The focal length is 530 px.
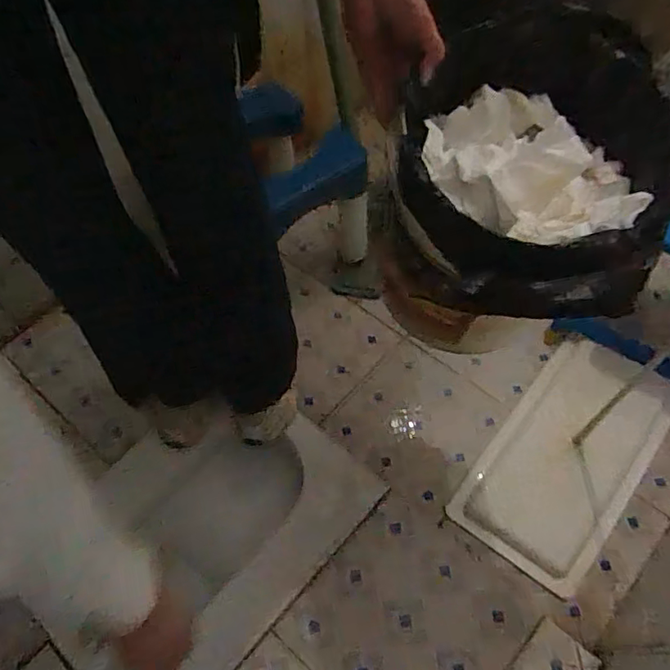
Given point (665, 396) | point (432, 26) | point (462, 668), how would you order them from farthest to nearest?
point (665, 396)
point (462, 668)
point (432, 26)

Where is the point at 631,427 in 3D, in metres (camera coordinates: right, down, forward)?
(0.545, 0.177, 0.987)

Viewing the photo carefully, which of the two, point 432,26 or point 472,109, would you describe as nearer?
point 432,26

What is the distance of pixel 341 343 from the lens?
44.98 inches

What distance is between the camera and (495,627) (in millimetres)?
775

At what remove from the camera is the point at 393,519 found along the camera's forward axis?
882 millimetres

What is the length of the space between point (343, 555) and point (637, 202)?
25.13 inches

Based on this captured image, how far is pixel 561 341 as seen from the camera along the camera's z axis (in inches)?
43.80

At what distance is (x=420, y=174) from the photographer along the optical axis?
19.02 inches

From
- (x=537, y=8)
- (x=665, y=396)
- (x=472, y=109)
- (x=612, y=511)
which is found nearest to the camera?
(x=472, y=109)

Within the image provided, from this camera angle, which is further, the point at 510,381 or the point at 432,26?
the point at 510,381

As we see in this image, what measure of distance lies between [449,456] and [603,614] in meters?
0.353

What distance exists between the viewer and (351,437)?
40.14 inches

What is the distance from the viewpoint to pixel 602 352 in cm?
107.3

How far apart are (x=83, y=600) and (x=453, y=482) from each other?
0.678m

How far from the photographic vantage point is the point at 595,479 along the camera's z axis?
0.945m

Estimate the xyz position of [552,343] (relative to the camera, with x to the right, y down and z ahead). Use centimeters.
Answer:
(44.7, 2.6, 111.5)

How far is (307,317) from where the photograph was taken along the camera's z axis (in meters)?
1.170

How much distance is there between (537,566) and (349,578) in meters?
0.325

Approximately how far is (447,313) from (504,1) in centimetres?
97.1

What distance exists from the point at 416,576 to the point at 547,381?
482 mm

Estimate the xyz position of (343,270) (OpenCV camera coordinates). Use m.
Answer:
(0.019, -0.139, 1.236)
